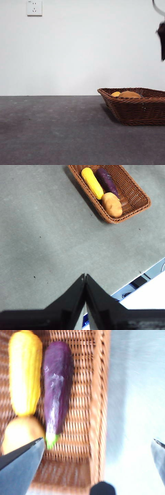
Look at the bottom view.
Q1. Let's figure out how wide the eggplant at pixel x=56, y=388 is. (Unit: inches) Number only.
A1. 1.5

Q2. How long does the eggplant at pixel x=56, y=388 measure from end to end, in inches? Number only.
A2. 5.3

